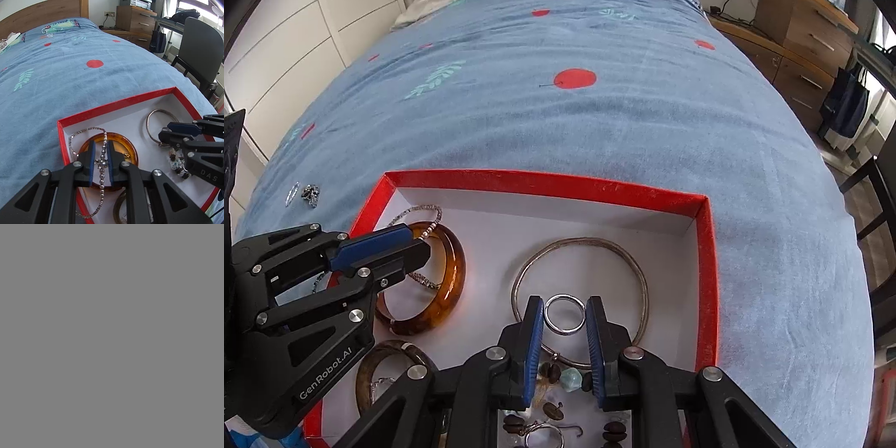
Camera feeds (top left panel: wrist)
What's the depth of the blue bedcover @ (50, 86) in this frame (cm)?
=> Maybe 18.5cm.
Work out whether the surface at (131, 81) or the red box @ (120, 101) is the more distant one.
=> Farther: the surface at (131, 81)
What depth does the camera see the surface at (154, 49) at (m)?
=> It's about 1.215m away.
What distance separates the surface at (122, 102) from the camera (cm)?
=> I'd say 13.7cm.
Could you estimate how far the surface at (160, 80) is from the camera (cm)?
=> About 22.8cm from the camera.
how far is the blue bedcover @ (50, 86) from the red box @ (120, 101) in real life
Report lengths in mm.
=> Just about 148mm.
